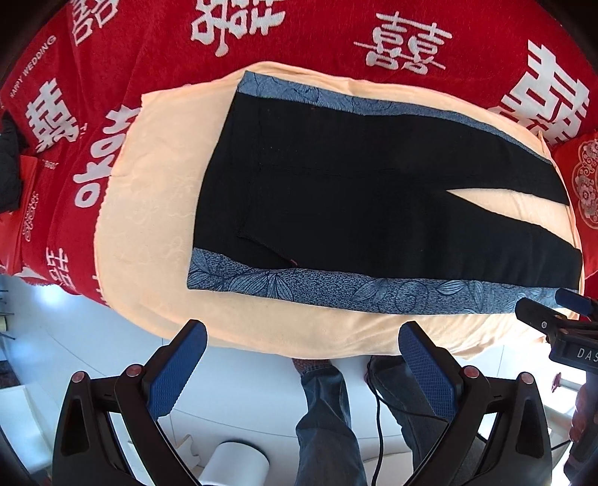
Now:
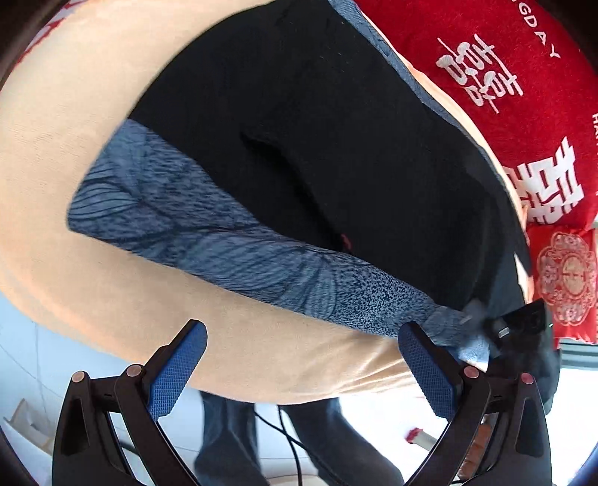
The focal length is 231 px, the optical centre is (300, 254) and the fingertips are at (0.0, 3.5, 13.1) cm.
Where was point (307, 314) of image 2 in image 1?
[283, 299]
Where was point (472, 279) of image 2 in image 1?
[418, 249]
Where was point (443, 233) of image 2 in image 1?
[370, 230]
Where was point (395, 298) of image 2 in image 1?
[324, 283]
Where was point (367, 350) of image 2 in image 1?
[345, 314]
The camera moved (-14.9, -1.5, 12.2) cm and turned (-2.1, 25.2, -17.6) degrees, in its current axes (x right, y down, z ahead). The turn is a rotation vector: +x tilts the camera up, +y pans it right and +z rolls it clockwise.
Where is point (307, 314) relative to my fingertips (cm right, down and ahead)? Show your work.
Same point in image 1: (283, 299)
Lens distortion: small
With the camera's turn undone = (283, 299) rotated by (2.1, -25.2, 17.6) degrees = (158, 271)
Parallax in x = 158 − 307 = -149 px
Pixels from centre = 158 − 300 = -142 px
Depth = (focal length × move right − pixels from centre × move ahead) / parallax = (231 × (-14.9) − (-142) × 12.2) / (-149) = (-3441.9 − (-1732.4)) / (-149) = -1709.5 / (-149) = 11.5 cm
Right of the camera = (x − centre x) × depth / focal length = (307 − 300) × 11.5 / 231 = 0.3 cm
Down from the camera = (y − centre y) × depth / focal length = (314 − 254) × 11.5 / 231 = 3.0 cm
From the fingertips = (right, down, depth) − fingertips = (0.3, 3.0, 11.5) − (0.0, 3.5, 13.1) = (0.3, -0.5, -1.6) cm
Between the fingers? yes
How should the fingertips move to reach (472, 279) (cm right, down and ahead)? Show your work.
Same point in image 1: (418, 249)
Lens distortion: too large to triangulate
Depth by eye ≈ 18.3 cm
Right of the camera ≈ 17.2 cm
Down from the camera ≈ 2.5 cm
From the fingertips = (right, down, depth) − fingertips = (17.2, 2.5, 18.3) − (0.0, 3.5, 13.1) = (17.2, -1.0, 5.2) cm
Between the fingers? no
